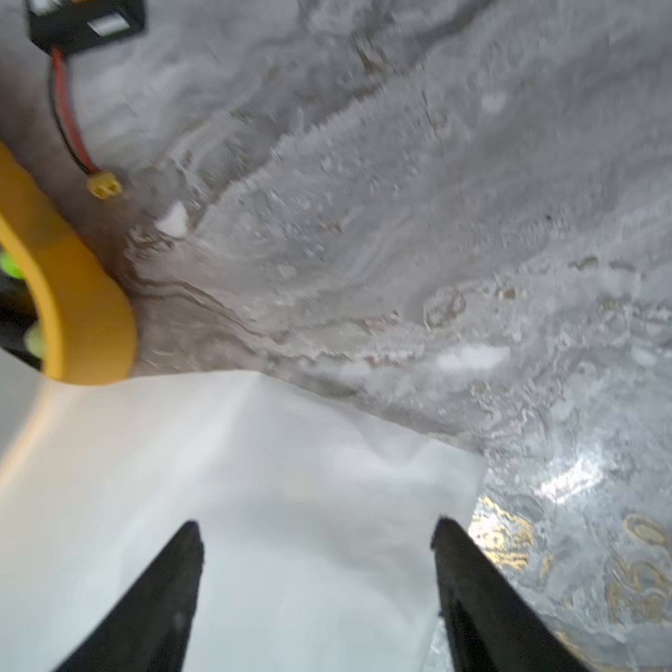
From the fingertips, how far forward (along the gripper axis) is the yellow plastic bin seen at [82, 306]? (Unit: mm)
94 mm.
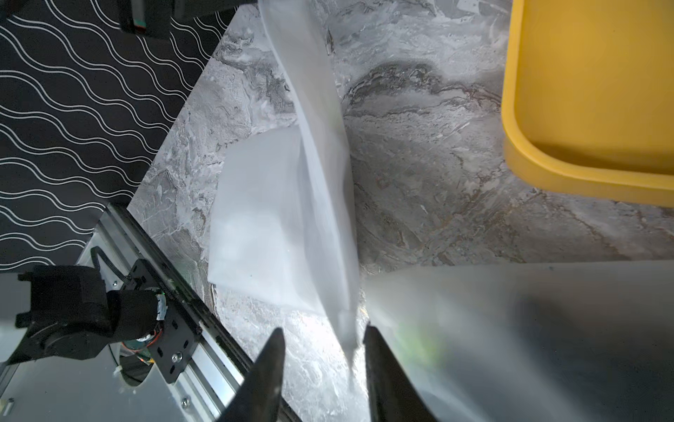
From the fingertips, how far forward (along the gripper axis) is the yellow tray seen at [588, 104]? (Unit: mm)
174 mm.
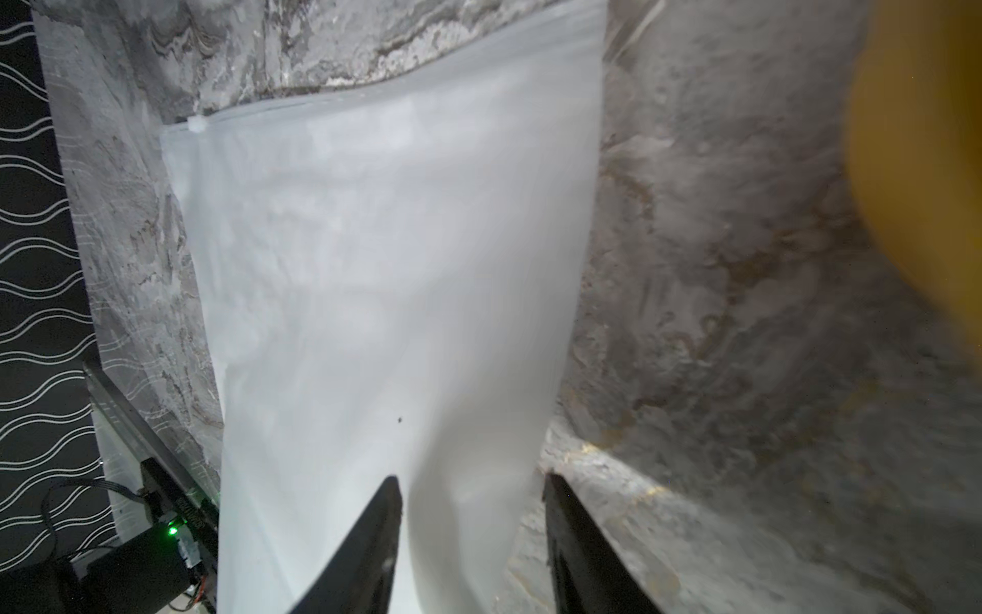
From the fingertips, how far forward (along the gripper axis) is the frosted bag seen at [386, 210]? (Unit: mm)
61 mm.
